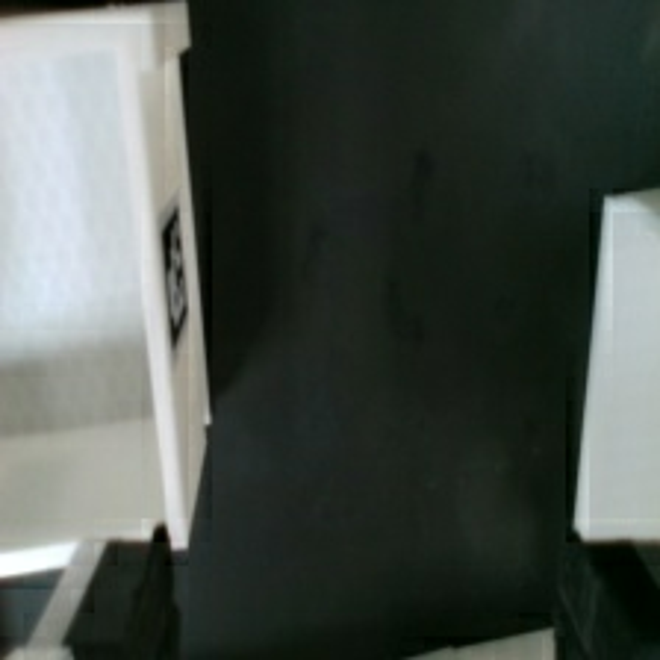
Prompt: How far away from the viewer does the spot at (213, 92) sit, in inches? Round it. Return JSON.
Response: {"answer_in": 6}

Prompt: Camera distance of the spot at (72, 484), in inches? Round it. Return JSON.
Response: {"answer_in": 6}

Prompt: How far from the camera would you say the spot at (210, 596) is, in inches? Round it. Return JSON.
Response: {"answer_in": 8}

Prompt: When you look at this picture and think about how far things are from the camera, which would you say is nearer, the spot at (375, 104) or the spot at (357, 502)? Return JSON.
Response: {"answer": "spot at (375, 104)"}

Prompt: the spot at (555, 487) further from lens than the spot at (425, 243)
Return JSON.
Response: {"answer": true}

Prompt: distance the spot at (375, 104) and the spot at (72, 484)
Answer in inches. Round it. Return JSON.
Response: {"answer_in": 5}

Prompt: How far is the spot at (555, 487) from the spot at (357, 502), in inches? Round it. Return JSON.
Response: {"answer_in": 3}

